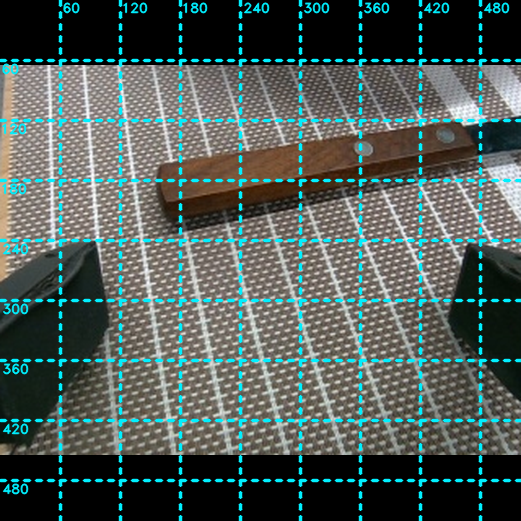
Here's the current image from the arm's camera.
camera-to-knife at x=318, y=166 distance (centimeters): 10.4
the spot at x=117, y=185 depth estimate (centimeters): 11.0
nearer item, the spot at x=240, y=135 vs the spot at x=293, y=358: spot at x=293, y=358
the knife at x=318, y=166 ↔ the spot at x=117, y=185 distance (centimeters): 6.2
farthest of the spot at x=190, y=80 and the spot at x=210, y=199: spot at x=190, y=80
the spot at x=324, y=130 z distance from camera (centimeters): 12.3
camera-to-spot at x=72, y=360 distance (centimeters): 7.0
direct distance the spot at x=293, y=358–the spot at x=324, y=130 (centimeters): 7.8
